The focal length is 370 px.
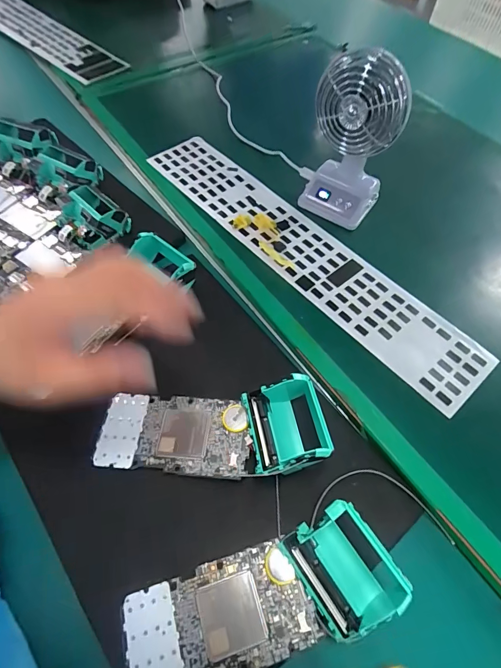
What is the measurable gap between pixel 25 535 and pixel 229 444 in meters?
0.17

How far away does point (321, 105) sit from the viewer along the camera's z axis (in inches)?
14.08

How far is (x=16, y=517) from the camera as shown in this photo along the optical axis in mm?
301

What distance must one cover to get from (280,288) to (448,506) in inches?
10.07

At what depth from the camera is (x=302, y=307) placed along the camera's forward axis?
39.7 cm

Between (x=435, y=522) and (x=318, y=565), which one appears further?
(x=435, y=522)

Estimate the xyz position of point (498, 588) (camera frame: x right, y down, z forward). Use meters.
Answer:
(0.183, 0.188, 0.276)

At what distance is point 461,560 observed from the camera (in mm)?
291

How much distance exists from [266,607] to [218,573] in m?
0.04

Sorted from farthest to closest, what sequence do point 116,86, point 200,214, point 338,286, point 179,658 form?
point 116,86, point 200,214, point 338,286, point 179,658

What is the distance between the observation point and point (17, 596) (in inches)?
10.74

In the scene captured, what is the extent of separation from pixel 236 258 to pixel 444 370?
24.9 centimetres

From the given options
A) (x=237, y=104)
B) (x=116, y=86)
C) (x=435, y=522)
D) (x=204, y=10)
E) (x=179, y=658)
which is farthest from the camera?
(x=237, y=104)

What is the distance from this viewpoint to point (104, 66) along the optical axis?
622 millimetres

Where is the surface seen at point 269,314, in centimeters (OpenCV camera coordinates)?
(2.0, -2.0, 39.9)

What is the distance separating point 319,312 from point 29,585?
335mm

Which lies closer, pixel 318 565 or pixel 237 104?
pixel 318 565

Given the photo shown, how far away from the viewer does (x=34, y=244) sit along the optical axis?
1.399 ft

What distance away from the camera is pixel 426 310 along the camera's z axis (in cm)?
39.1

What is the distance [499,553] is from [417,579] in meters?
0.07

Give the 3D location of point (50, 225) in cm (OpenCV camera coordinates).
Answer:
(-23.8, -12.9, 44.5)

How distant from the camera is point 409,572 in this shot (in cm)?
29.8

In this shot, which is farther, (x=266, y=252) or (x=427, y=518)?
(x=266, y=252)
